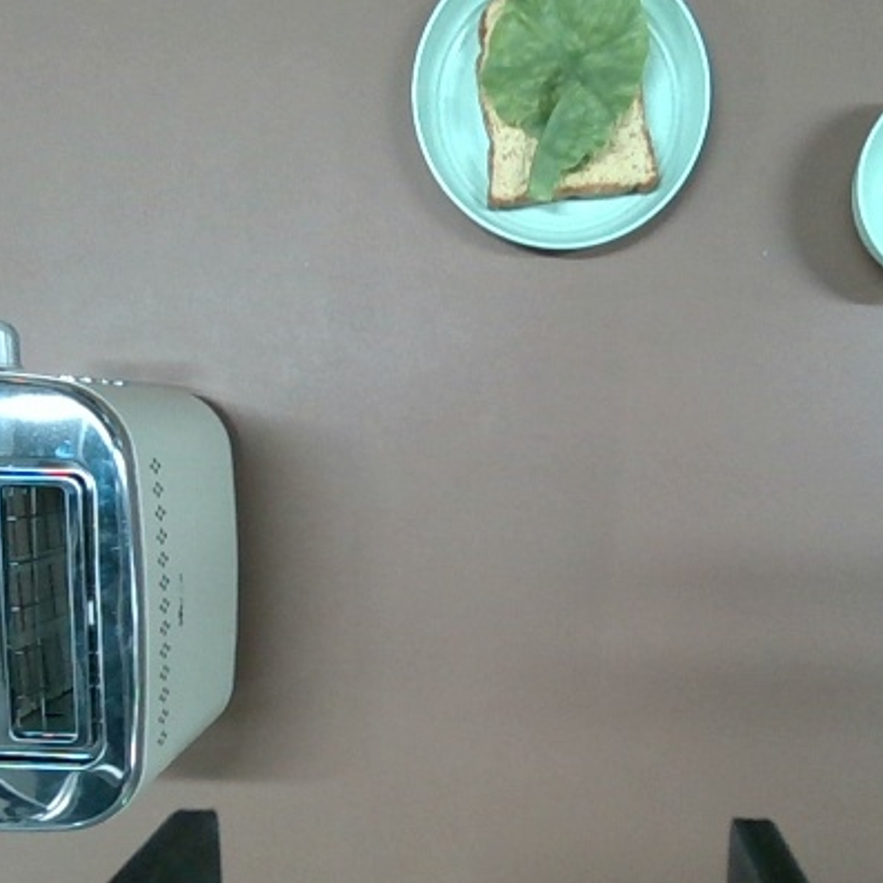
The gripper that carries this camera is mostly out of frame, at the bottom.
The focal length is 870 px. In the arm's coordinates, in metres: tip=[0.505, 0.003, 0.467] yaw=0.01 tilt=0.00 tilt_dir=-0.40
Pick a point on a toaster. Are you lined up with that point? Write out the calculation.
Toaster: at (90, 485)
Spot straight below the gripper: (514, 566)
Offset right in the image ≈ -0.216 m
Offset up in the image ≈ 0.069 m
Image right, in the arm's axes = (cos(yaw), sin(yaw)) = (cos(0.01), sin(0.01)) = (1.000, 0.010)
Image up, in the arm's axes = (-sin(yaw), cos(yaw)) = (-0.010, 1.000)
Move = offset right × image right + offset up × image up = -0.216 × (1.000, 0.010) + 0.069 × (-0.010, 1.000) = (-0.217, 0.067) m
New position = tip + move = (0.505, 0.003) + (-0.217, 0.067) = (0.288, 0.070) m
Length of the move = √((-0.217)² + 0.067²) = 0.227 m
Lined up (within 0.02 m)? 0.227 ≥ 0.02, so no
